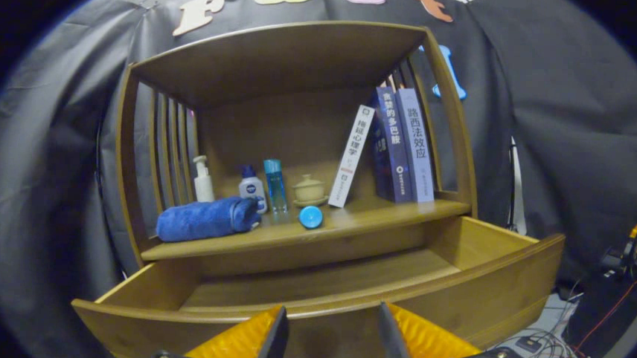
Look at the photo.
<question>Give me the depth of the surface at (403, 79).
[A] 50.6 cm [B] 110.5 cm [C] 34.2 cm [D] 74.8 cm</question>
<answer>[A]</answer>
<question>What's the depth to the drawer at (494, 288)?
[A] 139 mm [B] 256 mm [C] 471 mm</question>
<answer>[A]</answer>
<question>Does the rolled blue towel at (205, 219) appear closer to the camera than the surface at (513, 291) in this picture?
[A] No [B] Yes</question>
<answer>[A]</answer>
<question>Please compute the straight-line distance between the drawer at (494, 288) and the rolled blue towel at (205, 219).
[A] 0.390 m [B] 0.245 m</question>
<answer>[A]</answer>
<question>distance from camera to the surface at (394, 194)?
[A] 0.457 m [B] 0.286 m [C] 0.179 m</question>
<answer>[A]</answer>
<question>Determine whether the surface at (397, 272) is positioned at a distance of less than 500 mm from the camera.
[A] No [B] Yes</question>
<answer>[B]</answer>
